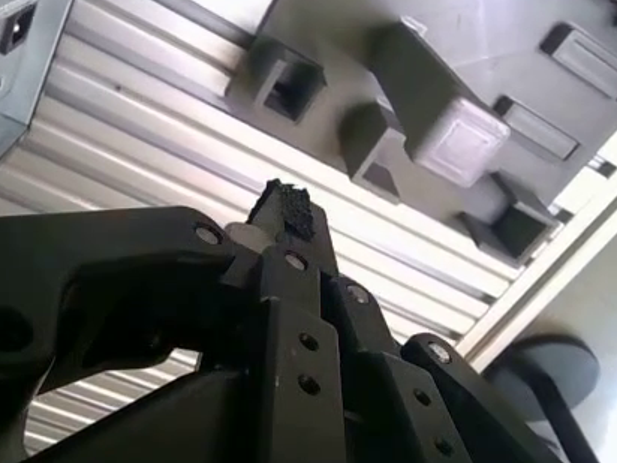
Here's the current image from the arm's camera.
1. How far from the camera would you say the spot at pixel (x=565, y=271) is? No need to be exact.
43 centimeters
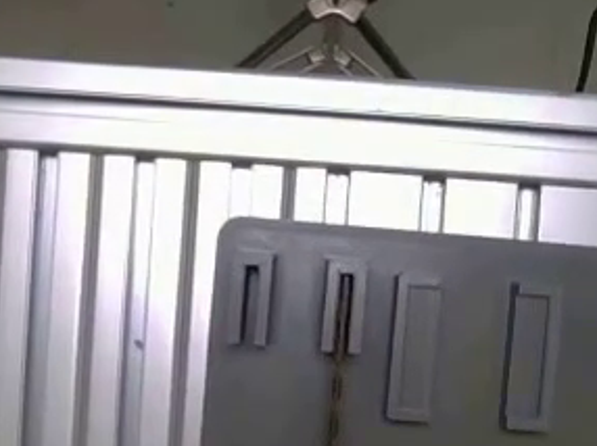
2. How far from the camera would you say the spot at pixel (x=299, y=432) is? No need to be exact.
33 centimeters
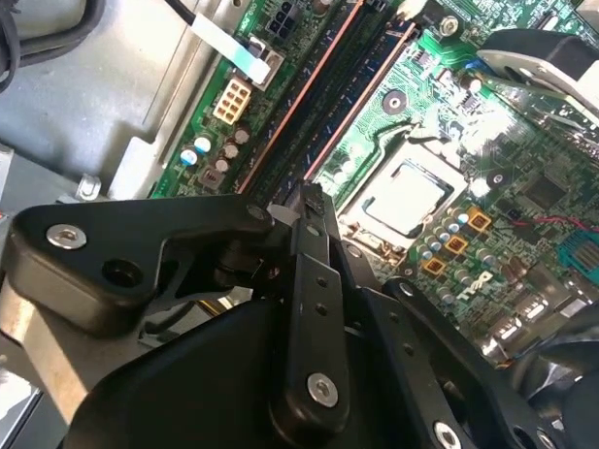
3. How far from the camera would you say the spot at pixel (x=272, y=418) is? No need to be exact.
6 centimeters
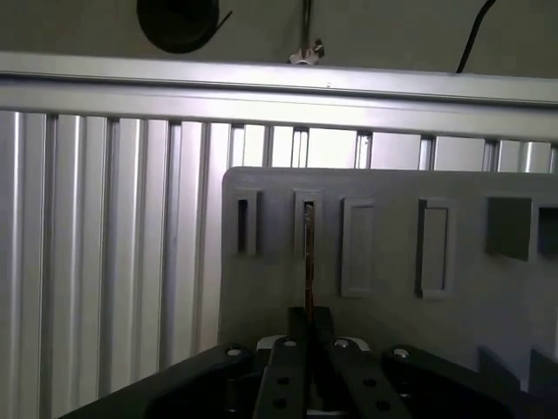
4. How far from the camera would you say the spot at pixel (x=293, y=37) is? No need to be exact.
99 centimeters
